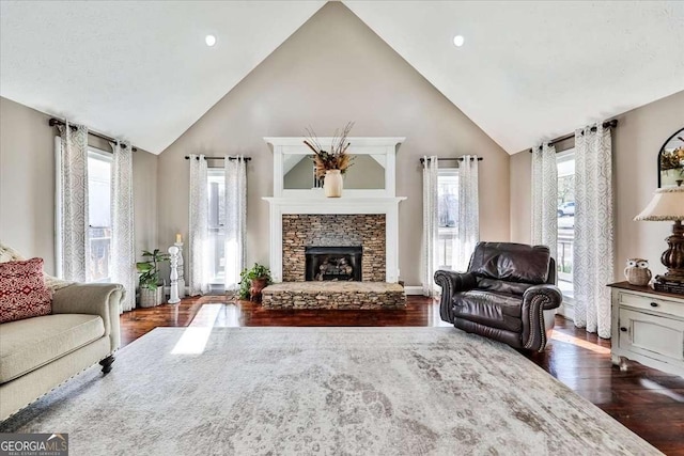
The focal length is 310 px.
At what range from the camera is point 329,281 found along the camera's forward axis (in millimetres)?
4988

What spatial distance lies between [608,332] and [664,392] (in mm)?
1119

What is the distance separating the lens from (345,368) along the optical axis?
250 centimetres

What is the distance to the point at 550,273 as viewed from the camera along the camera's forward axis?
3166 millimetres

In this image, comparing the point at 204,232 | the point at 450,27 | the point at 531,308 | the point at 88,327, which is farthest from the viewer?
the point at 204,232

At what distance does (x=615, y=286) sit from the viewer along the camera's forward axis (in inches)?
102

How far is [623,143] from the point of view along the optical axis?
3.26 meters

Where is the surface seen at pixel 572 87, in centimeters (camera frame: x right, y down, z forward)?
(247, -151, 332)

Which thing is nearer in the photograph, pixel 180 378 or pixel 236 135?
pixel 180 378

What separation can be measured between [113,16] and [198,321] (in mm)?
3222

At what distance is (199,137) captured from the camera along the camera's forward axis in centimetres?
511

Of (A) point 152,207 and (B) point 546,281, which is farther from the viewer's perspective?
(A) point 152,207

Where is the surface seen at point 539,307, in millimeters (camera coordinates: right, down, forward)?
(1707, 685, 2684)

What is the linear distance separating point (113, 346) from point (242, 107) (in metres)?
3.92

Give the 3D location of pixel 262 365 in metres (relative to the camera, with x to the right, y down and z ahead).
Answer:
(-0.66, 1.14, 2.56)

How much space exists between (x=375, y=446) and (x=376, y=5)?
479 cm

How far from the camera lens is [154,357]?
8.98 ft

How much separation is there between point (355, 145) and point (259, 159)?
5.28ft

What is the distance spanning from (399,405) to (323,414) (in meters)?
0.49

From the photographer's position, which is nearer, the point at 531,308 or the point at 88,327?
the point at 88,327

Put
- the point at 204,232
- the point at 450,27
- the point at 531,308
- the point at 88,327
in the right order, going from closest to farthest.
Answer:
the point at 88,327
the point at 531,308
the point at 450,27
the point at 204,232

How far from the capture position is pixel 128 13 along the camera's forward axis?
288 cm

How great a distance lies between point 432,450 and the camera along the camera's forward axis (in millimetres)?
1615
